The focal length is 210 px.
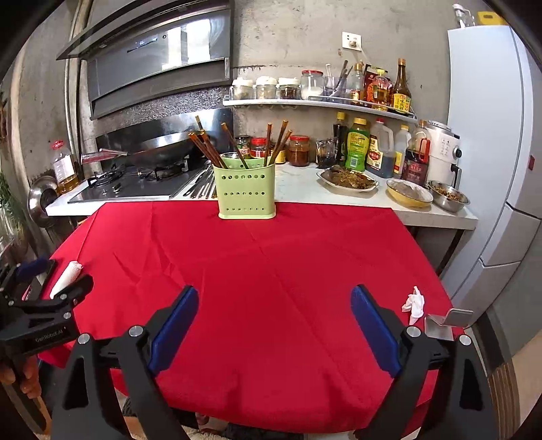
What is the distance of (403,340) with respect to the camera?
0.063m

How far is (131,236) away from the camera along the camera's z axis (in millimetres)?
438

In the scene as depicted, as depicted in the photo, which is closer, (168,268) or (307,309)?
(307,309)

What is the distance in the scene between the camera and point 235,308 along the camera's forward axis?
11.70 inches

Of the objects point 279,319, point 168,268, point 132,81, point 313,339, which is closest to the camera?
point 313,339

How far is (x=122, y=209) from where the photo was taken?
0.556m

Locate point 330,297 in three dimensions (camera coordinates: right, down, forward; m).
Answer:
(0.092, 0.106, 0.315)

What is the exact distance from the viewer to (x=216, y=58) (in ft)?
2.050

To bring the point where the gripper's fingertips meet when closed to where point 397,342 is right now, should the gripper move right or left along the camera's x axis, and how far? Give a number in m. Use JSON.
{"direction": "right", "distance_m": 0.047}

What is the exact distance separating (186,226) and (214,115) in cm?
62.9

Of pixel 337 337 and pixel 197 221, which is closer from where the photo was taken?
pixel 337 337

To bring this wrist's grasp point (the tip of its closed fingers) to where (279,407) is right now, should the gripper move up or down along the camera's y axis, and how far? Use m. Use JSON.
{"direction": "down", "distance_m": 0.166}

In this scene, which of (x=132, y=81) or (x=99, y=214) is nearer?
(x=99, y=214)

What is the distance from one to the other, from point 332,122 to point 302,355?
0.897 metres

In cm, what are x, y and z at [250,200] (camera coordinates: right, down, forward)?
(-5.4, -7.2, 48.1)

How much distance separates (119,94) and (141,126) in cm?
25.3

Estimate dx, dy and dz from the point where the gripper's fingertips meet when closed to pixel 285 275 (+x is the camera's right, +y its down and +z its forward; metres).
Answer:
(0.019, 0.040, 0.226)

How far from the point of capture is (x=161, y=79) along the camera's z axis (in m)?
0.681

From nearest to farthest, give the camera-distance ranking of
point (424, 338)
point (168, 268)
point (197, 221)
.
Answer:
point (424, 338) < point (168, 268) < point (197, 221)

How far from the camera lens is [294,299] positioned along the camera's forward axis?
1.025ft

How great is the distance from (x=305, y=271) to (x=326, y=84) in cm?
72.9

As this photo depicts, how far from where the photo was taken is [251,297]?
31.7 cm

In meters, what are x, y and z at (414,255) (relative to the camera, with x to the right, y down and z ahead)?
(0.313, 0.053, 0.386)

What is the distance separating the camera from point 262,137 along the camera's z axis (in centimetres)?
88.1

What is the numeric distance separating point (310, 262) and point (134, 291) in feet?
1.090

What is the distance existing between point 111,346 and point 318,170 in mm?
874

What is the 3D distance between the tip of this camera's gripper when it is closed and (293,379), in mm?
166
